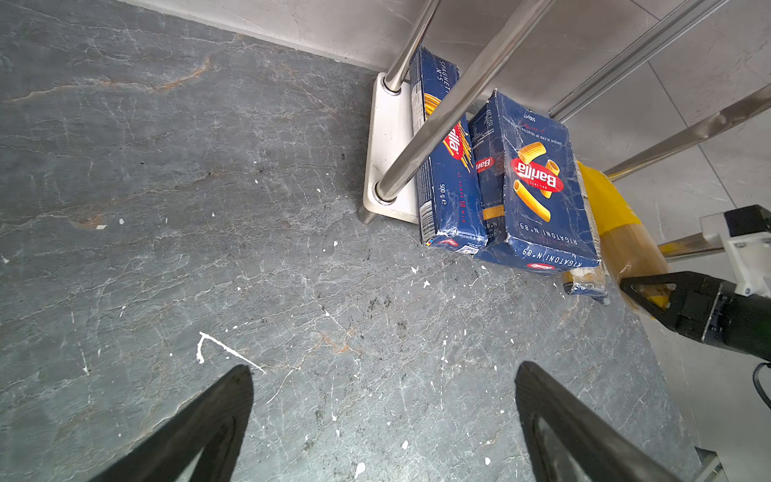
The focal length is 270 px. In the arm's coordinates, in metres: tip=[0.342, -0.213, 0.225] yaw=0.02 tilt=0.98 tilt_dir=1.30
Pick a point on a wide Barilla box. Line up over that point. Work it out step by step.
Wide Barilla box: at (531, 183)
Going straight down, the gripper lands at: (299, 375)
Gap right in the picture ≈ 0.232 m
Gap up in the picture ≈ 0.195 m
Picture right, in the arm's axes = (cos(yaw), sin(yaw)) = (cos(0.02), sin(0.02)) = (1.000, 0.020)
Picture up, in the arm's axes = (-sin(yaw), cos(yaw)) = (-0.020, 1.000)
Move = gap right · picture right + gap up · picture up = 0.232 · (1.000, 0.020) + 0.195 · (-0.020, 1.000) = (0.228, 0.200) m
Goal = tip + move = (0.342, -0.213) + (0.228, 0.200) = (0.570, -0.013) m
Length of the move = √(0.228² + 0.200²) = 0.303 m
Already lined up (within 0.02 m)? 0.303 ≥ 0.02, so no
